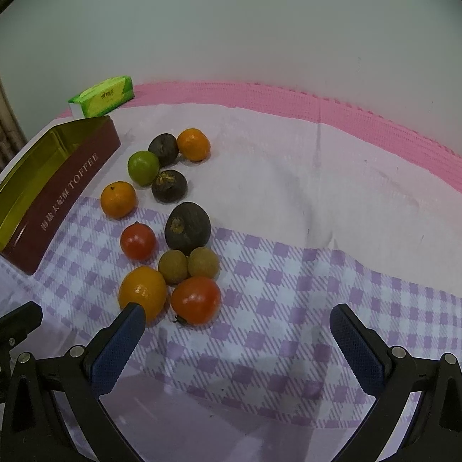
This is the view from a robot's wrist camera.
In the robot's view, is the red tomato @ <195, 300> wider than 6.9 centimetres? Answer yes or no.

No.

Considering the location of the red tomato @ <195, 300>, what displacement along the camera's left/right, up/down and forward/back would the orange fruit @ <143, 289> need to reach it? I need it in centimeters.

right: 3.6, down: 0.5, forward: 0.1

